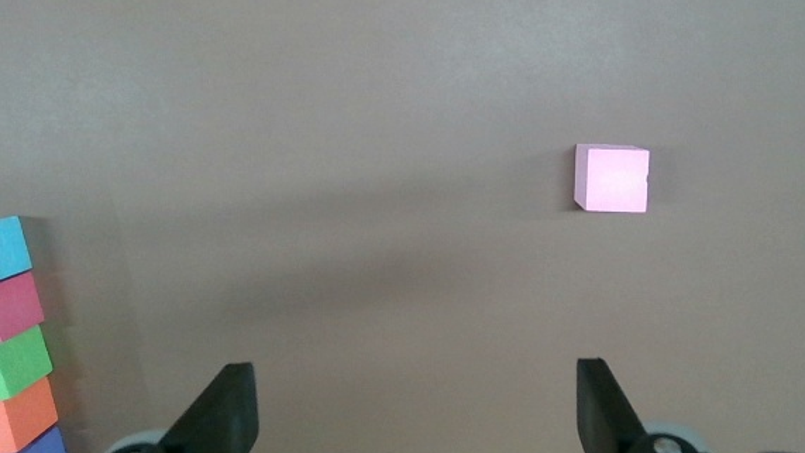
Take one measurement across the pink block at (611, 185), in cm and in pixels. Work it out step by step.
Real span ≈ 6.3 cm
Edge pixels: (610, 210), (613, 145)
Apparent span = √((613 - 610)² + (210 - 145)²) = 65 px
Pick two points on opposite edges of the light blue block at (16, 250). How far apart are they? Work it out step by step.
Real span ≈ 6.2 cm
Edge pixels: (16, 218), (16, 274)
Apparent span = 274 - 218 = 56 px
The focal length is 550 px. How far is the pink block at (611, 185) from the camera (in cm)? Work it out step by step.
Depth = focal length × real span / apparent span = 550 × 6.3 / 65 = 53.3 cm
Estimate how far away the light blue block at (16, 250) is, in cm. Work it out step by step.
Depth = focal length × real span / apparent span = 550 × 6.2 / 56 = 60.9 cm
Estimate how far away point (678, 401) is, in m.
0.621
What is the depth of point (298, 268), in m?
0.606
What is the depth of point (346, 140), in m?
0.587
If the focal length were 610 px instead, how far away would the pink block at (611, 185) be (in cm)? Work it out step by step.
Depth = focal length × real span / apparent span = 610 × 6.3 / 65 = 59.1 cm
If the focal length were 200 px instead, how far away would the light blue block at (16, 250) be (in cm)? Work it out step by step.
Depth = focal length × real span / apparent span = 200 × 6.2 / 56 = 22.1 cm
